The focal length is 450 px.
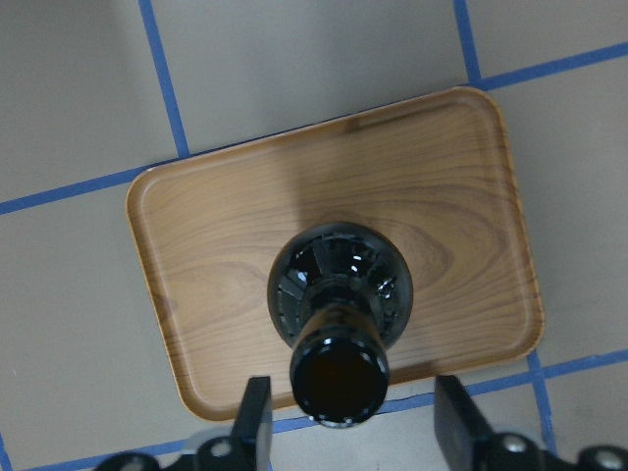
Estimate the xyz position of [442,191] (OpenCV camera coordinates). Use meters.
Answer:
(0.100, -0.035, 0.365)

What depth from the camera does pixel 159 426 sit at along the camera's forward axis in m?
0.404

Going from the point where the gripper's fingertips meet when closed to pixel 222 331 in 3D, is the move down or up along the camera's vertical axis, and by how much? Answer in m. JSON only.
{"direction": "down", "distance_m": 0.024}

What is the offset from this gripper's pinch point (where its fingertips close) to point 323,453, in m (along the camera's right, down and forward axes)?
(-0.007, 0.134, 0.237)

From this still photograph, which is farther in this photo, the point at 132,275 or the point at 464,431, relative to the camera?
the point at 132,275

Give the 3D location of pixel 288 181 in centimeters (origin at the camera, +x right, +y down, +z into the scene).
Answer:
(-2.4, -4.4, 37.1)

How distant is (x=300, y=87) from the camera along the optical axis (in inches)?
14.38

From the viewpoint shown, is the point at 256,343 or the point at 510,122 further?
the point at 256,343

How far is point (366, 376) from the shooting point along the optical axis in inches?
5.18

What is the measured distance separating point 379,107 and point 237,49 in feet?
0.404

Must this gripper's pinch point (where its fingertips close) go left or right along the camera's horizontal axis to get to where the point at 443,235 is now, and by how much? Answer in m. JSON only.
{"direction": "right", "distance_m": 0.090}

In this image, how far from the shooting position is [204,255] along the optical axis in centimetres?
38.1

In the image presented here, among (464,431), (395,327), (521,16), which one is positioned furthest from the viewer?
(521,16)

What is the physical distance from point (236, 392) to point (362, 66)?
0.959 feet

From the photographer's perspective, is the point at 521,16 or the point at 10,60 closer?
the point at 521,16

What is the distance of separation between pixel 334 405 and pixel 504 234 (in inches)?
11.01

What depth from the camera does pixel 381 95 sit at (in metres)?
0.362

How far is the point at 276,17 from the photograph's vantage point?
0.361 m

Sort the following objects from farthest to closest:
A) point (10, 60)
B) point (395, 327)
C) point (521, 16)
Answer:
point (10, 60), point (521, 16), point (395, 327)

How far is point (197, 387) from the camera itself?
1.297 ft

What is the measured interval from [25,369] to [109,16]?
0.315m

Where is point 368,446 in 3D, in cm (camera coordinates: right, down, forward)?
(4.4, 18.5, 39.5)

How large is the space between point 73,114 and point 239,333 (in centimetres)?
23.1

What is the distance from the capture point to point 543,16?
350 mm

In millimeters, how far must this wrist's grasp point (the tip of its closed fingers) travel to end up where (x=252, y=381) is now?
36

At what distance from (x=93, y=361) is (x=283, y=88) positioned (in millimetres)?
288

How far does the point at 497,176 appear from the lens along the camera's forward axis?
14.21 inches
